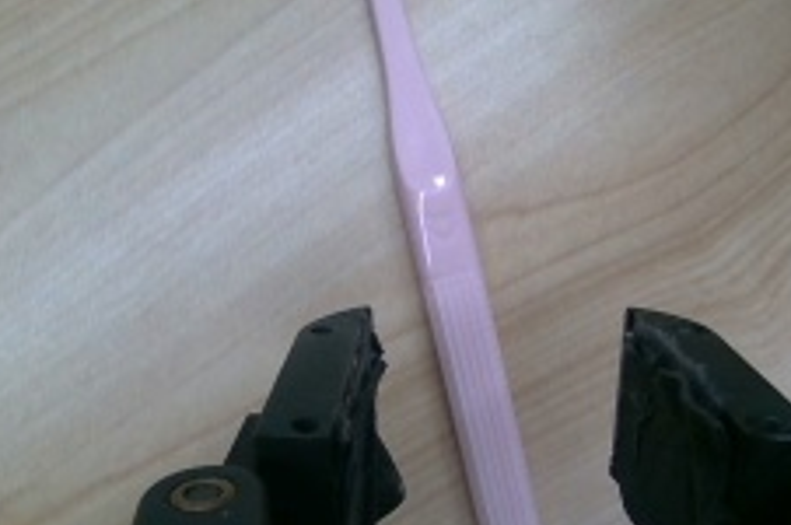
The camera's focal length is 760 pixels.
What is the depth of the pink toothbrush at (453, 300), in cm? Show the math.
Physical size: about 1.3 cm
Endpoints: (424, 308), (486, 293)
Size in the image = sqrt((486 - 424)^2 + (308 - 293)^2) = 64 px
Depth = focal length * physical size / size in the image = 760 * 1.3 / 64 = 15.4 cm
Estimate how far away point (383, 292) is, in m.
0.154
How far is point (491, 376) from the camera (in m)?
0.153
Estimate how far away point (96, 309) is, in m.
0.148
